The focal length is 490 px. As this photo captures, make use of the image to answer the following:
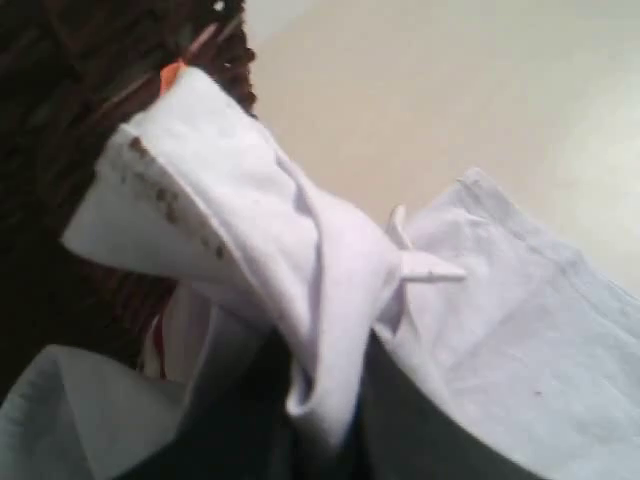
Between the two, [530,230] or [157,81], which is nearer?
[157,81]

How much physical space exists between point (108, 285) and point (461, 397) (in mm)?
209

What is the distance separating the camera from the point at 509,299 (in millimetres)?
330

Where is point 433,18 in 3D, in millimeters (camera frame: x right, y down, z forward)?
(131, -226, 563)

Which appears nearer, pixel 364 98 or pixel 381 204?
pixel 381 204

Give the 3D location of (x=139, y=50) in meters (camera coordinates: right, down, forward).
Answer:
(-0.071, -0.066, 0.197)

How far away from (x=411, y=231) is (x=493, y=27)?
0.29m

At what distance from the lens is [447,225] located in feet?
1.22

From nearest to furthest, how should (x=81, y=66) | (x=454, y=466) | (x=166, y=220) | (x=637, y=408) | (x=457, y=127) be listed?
(x=454, y=466) → (x=166, y=220) → (x=81, y=66) → (x=637, y=408) → (x=457, y=127)

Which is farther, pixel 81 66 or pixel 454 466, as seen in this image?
pixel 81 66

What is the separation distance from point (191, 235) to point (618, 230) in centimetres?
35.2

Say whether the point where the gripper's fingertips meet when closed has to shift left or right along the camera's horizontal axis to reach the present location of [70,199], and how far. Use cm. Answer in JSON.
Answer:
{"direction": "left", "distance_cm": 10.2}

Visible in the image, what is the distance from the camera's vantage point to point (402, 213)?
387mm

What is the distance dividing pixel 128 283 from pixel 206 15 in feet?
0.44

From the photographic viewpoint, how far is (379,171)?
1.393 ft

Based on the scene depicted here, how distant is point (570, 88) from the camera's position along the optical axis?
45.6 cm

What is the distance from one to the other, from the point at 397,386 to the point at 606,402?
26.4 cm

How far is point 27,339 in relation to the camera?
238 millimetres

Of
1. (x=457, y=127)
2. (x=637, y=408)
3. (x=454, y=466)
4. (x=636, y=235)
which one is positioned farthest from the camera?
(x=457, y=127)

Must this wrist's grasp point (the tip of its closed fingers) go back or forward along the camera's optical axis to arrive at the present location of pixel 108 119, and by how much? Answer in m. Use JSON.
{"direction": "forward", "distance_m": 0.076}

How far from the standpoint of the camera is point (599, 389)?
0.29 metres

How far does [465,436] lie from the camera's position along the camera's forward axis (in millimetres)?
69

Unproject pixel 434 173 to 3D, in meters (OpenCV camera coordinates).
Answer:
(0.098, -0.037, 0.415)

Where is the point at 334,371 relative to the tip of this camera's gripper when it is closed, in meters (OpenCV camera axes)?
(0.001, -0.005, -0.034)

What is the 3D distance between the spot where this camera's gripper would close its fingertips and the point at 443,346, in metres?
0.21

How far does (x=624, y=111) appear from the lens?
42.8cm

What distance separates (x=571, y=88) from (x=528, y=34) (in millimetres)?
95
